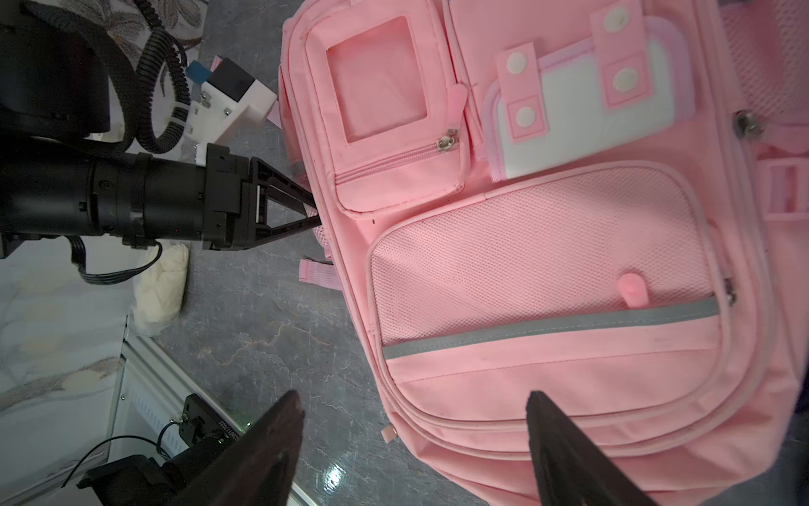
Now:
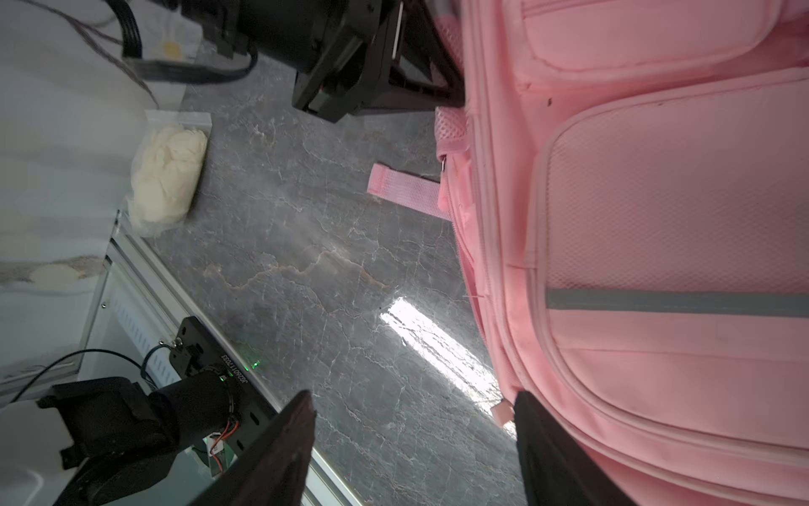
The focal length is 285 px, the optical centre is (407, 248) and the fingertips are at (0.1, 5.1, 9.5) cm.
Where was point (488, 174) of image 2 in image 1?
[343, 276]
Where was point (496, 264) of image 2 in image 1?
[361, 332]
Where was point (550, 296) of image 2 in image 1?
[384, 352]
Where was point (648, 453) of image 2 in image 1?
[467, 441]
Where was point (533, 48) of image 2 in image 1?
[342, 204]
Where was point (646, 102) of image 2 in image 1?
[416, 221]
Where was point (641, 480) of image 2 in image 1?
[468, 460]
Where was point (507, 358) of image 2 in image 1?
[383, 393]
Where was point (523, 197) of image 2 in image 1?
[365, 287]
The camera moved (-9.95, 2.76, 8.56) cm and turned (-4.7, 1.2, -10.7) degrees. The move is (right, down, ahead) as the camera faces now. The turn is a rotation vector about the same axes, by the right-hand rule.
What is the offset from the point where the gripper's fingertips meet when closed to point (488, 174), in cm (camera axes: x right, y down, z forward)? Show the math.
In image 1: (343, 276)
Lens distortion: small
Corrected for the turn = (343, 276) rotated by (4.7, -1.2, 10.7) degrees = (335, 240)
Parallax in x = 335 - 488 = -153 px
Pixels from centre = 335 - 407 = -72 px
Depth = (focal length * move right - pixels from centre * move ahead) / parallax = (285 * (-9.95) - (-72) * 8.56) / (-153) = (-2835.75 - (-616.32)) / (-153) = -2219.43 / (-153) = 14.5 cm
Right of the camera: about 4.1 cm
Down from the camera: about -3.5 cm
Offset = (right, down, depth) - fingertips = (4.1, -3.5, 14.5) - (0.1, 5.1, 9.5) = (4.0, -8.6, 5.0) cm
Is that point where the fingertips would close? no
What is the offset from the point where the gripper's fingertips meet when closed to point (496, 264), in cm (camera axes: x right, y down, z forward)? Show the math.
In image 1: (361, 332)
Lens distortion: small
Corrected for the turn = (361, 332) rotated by (4.7, -1.2, 10.7) degrees = (343, 297)
Parallax in x = 343 - 496 = -153 px
Pixels from centre = 343 - 407 = -64 px
Depth = (focal length * move right - pixels from centre * move ahead) / parallax = (285 * (-9.95) - (-64) * 8.56) / (-153) = (-2835.75 - (-547.84)) / (-153) = -2287.91 / (-153) = 15.0 cm
Right of the camera = (x - centre x) * depth / focal length = (496 - 407) * 15.0 / 285 = 4.7 cm
Down from the camera = (y - centre y) * depth / focal length = (264 - 248) * 15.0 / 285 = 0.8 cm
Offset = (right, down, depth) - fingertips = (4.7, 0.8, 15.0) - (0.1, 5.1, 9.5) = (4.6, -4.3, 5.5) cm
Is that point where the fingertips would close? no
